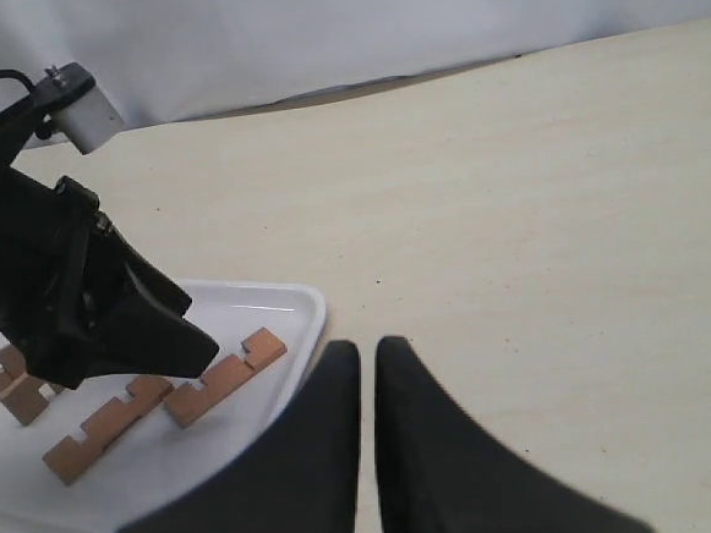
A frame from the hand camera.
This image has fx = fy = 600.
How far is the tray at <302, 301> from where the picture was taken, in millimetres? 411 millimetres, roughly.
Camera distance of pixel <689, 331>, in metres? Estimated at 0.340 metres.
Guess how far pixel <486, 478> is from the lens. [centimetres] Pixel <486, 478> sits about 6.8 centimetres away.
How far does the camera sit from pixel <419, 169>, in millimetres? Maybe 518 millimetres.
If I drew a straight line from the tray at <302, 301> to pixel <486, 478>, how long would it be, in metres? Estimated: 0.346 metres.
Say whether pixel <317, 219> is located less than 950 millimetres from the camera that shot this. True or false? True
